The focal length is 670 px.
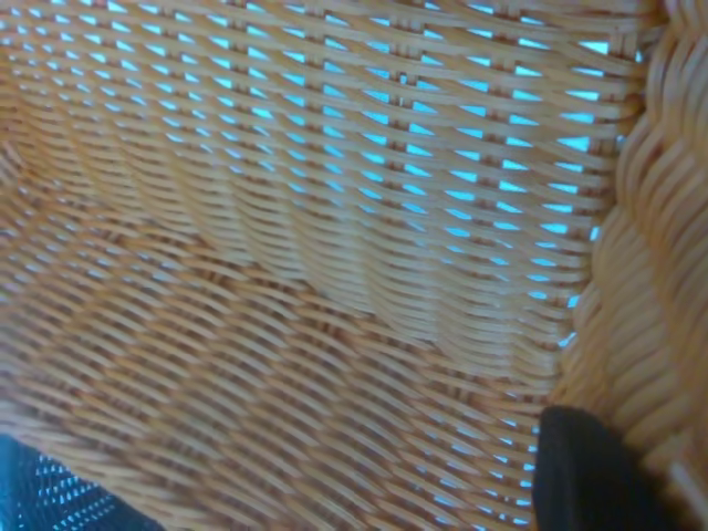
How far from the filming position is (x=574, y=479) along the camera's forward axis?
9.6 centimetres

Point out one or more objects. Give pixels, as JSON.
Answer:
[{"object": "brown basket", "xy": [310, 242]}]

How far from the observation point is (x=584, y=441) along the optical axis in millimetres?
104

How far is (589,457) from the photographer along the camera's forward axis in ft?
0.328

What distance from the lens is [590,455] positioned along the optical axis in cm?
10.0
